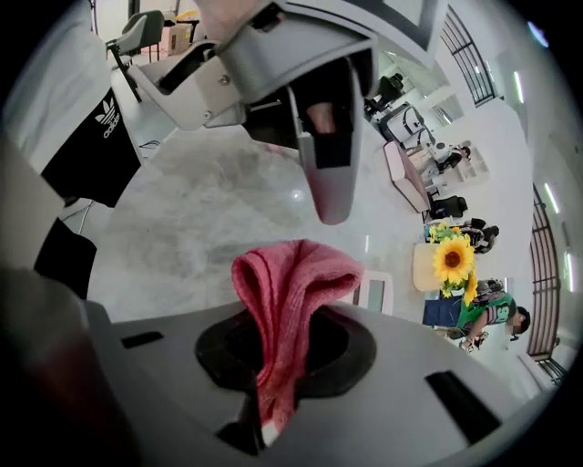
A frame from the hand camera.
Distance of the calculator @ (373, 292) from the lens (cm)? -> 13.5
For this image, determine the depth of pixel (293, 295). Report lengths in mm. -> 72
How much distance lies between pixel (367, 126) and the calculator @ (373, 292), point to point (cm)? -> 47.8
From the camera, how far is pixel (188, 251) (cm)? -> 9.9
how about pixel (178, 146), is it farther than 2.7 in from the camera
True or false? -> True.
